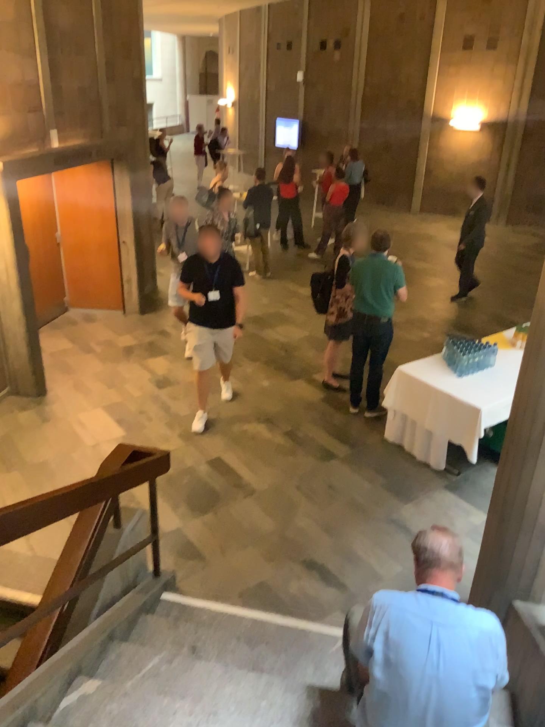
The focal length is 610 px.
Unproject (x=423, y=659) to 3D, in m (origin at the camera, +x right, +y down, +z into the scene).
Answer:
(0.51, 1.02, 2.03)

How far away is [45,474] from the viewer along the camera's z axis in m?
4.60

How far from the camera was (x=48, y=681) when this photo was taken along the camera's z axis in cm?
247

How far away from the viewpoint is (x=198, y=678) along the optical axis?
9.18 feet

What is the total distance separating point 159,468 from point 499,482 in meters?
1.82

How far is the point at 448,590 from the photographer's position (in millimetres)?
2242

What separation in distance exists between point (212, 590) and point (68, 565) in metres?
1.34

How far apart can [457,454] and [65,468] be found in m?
3.14

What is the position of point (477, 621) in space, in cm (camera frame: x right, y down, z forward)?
(71, 93, 210)

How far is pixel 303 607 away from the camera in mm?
3723

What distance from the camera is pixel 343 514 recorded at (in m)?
4.59

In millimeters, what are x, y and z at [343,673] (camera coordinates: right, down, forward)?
(267, 1177, 2244)

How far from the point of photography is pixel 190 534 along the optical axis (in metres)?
4.34

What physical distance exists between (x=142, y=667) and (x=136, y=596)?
57cm

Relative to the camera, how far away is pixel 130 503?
3768 millimetres

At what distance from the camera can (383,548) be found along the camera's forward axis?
4.25 m
